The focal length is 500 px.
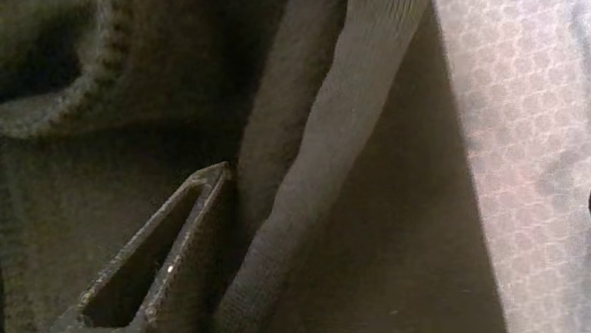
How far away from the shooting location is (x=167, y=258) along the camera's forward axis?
9.2 centimetres

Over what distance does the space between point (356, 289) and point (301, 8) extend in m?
0.074

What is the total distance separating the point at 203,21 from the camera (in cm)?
13.2

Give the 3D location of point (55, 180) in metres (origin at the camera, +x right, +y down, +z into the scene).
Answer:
(-0.060, 0.004, 0.135)

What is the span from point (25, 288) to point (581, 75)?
17.9cm

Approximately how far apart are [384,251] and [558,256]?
0.059m

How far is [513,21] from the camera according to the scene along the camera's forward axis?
171 millimetres

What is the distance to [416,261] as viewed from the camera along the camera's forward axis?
0.437 feet

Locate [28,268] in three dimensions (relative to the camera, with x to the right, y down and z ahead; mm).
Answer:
(-63, 25, 126)

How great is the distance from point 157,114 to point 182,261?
53 mm

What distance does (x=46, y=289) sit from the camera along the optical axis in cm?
12.3

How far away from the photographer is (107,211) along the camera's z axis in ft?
0.444

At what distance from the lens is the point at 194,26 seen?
0.129 m

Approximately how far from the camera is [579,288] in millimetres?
140

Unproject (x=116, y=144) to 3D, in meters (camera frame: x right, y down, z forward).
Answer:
(-0.047, -0.006, 0.141)

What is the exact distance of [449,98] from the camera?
0.510ft

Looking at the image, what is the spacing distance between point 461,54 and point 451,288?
0.083 meters

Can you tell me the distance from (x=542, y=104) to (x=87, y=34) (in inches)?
5.54
